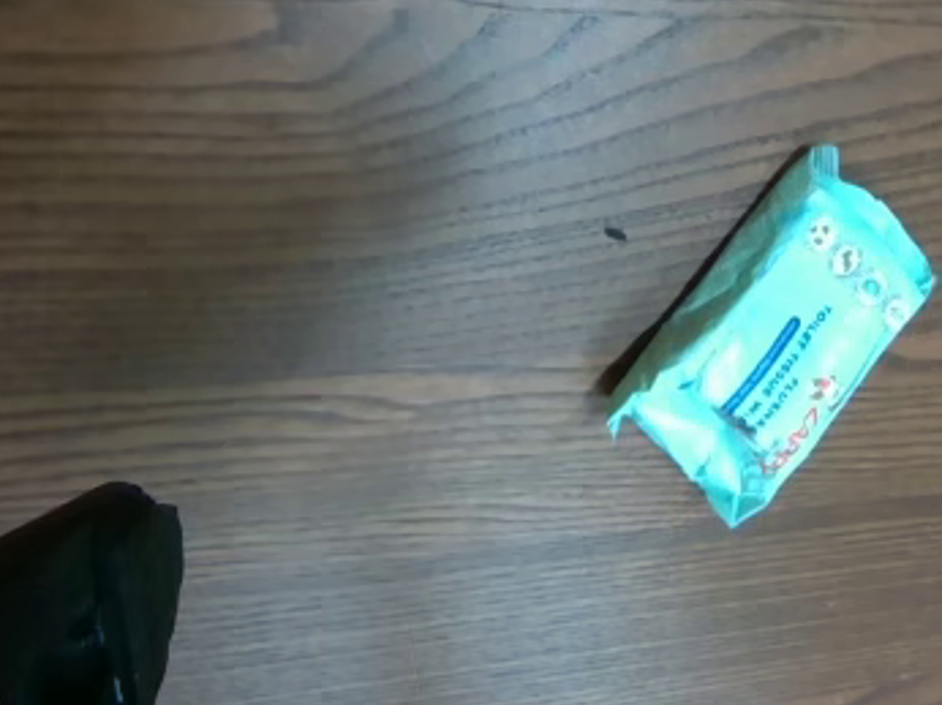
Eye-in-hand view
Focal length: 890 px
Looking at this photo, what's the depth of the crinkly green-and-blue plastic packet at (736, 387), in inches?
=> 12.1 inches
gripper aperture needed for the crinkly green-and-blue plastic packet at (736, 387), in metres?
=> 0.068 metres
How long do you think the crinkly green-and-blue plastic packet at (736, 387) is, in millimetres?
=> 119 millimetres
